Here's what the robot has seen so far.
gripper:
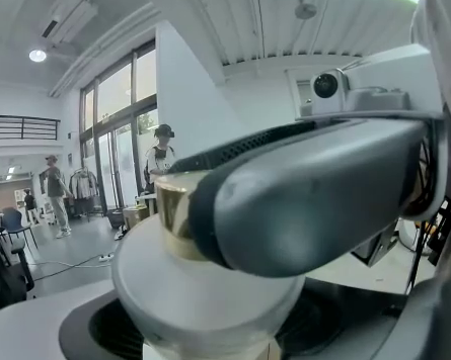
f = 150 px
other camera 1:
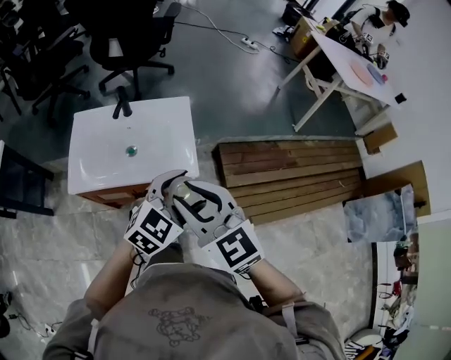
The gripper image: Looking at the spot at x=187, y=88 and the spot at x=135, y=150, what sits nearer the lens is the spot at x=187, y=88.
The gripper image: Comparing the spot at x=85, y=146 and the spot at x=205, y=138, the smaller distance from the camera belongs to the spot at x=205, y=138.
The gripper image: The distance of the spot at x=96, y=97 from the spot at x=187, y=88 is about 3.4 m.
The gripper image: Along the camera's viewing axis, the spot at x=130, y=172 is 3.3 m out.
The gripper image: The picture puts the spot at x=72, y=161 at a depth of 3.5 m.
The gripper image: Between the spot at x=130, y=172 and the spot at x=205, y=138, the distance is 2.2 m.
